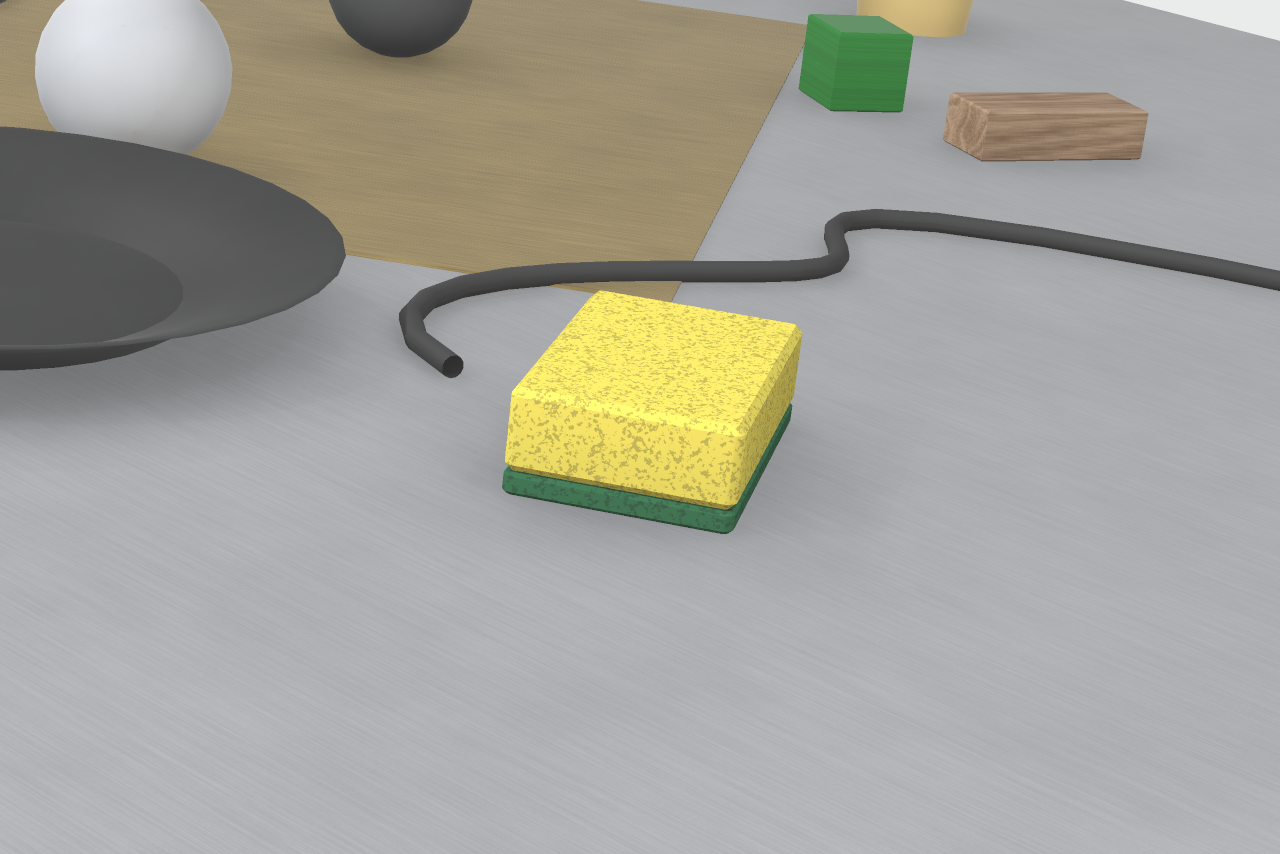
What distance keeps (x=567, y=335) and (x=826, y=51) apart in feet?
1.338

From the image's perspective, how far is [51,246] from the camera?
2.702 feet

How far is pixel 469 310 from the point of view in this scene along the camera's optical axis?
0.825m

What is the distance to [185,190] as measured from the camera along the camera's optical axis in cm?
85.3

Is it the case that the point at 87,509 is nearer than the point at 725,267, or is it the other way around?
the point at 87,509

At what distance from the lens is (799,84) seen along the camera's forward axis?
1129mm

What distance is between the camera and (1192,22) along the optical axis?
1.353 m

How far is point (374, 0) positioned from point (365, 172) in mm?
147

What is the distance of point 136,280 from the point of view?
80.3cm

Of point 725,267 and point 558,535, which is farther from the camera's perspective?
point 725,267

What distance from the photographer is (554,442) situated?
687 mm

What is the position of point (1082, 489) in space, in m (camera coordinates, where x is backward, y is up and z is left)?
(-0.743, -0.016, -0.116)

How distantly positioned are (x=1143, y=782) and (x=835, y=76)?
0.554 m

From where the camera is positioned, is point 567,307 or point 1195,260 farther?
point 1195,260

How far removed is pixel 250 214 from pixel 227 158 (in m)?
0.112

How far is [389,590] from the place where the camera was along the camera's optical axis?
0.633 m

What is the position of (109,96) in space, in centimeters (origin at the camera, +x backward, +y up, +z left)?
(-88.1, 10.2, 16.4)
